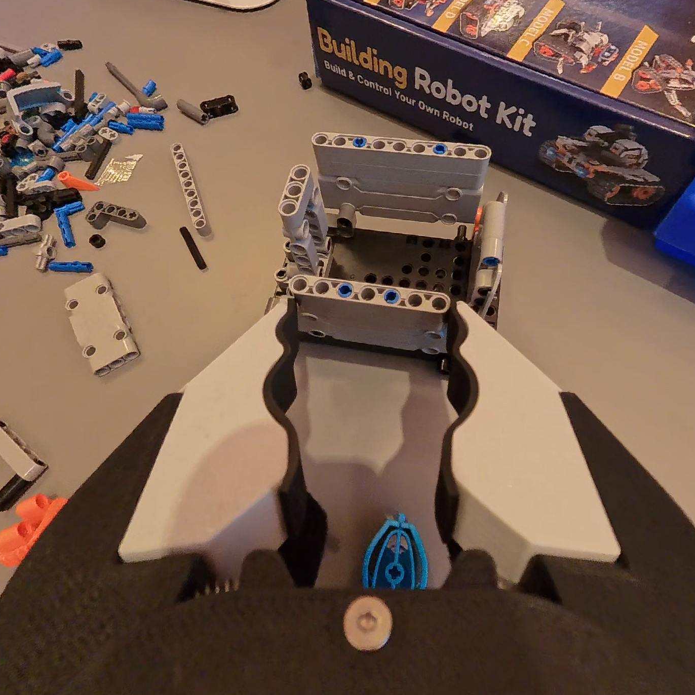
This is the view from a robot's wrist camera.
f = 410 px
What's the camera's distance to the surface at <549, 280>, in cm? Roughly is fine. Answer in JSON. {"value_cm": 21}
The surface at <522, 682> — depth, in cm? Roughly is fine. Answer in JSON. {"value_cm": 4}
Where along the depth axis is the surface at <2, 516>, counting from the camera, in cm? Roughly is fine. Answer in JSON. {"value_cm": 20}
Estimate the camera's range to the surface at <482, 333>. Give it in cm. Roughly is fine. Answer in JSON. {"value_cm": 11}
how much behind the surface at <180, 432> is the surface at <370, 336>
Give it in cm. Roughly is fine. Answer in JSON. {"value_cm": 9}
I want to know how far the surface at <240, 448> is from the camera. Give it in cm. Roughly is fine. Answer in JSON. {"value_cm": 8}
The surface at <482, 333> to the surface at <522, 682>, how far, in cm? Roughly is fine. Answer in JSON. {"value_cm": 8}
